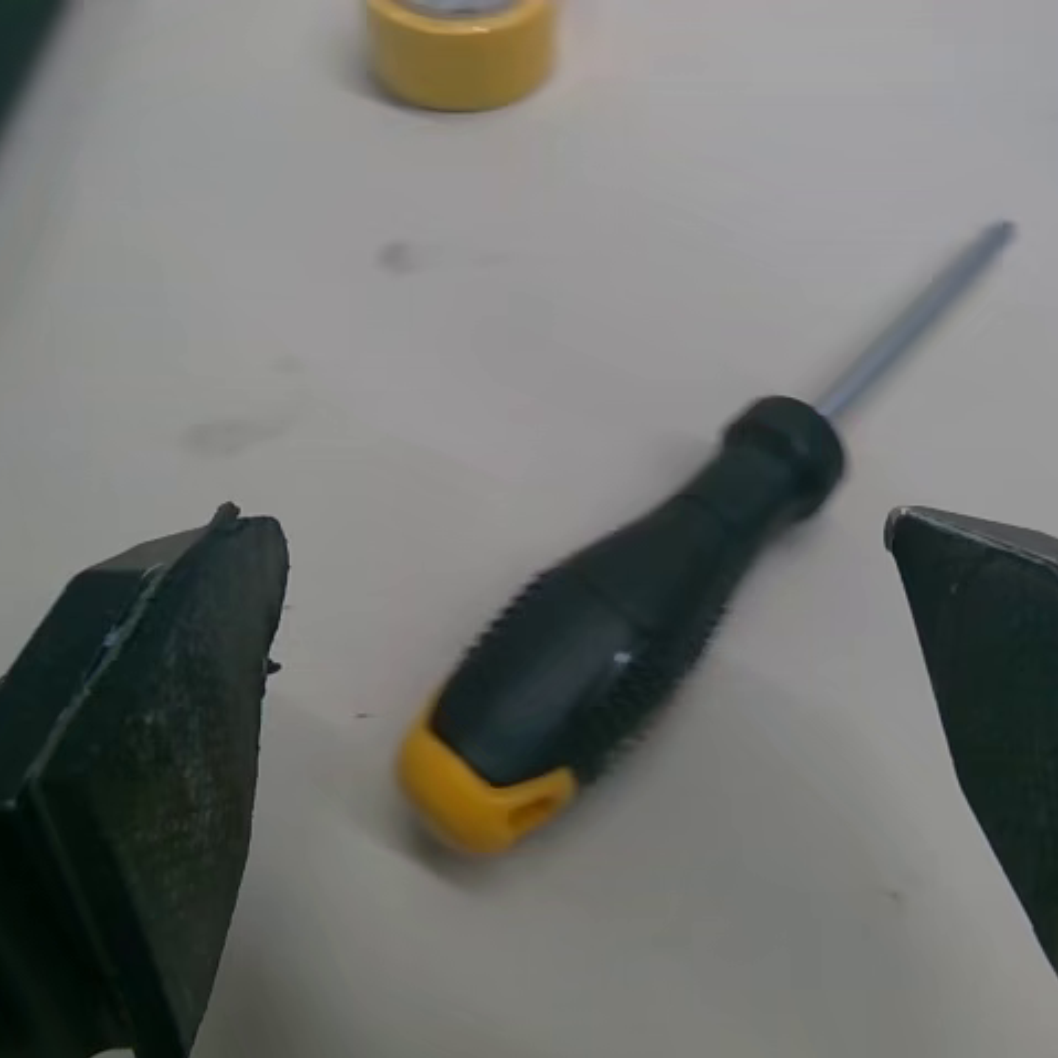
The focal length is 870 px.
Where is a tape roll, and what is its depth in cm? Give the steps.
Pixel: (442, 54)
Edge pixels: (372, 55), (553, 55)
Apparent size = 553 − 372 = 181 px
Actual size ≈ 4.1 cm
Distance = focal length × actual size / apparent size = 870 × 4.1 / 181 = 19.7 cm
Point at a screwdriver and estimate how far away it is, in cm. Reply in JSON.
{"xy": [593, 646], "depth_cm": 11.7}
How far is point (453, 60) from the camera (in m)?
0.187
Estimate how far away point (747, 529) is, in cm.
13.1
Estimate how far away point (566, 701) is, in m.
0.114
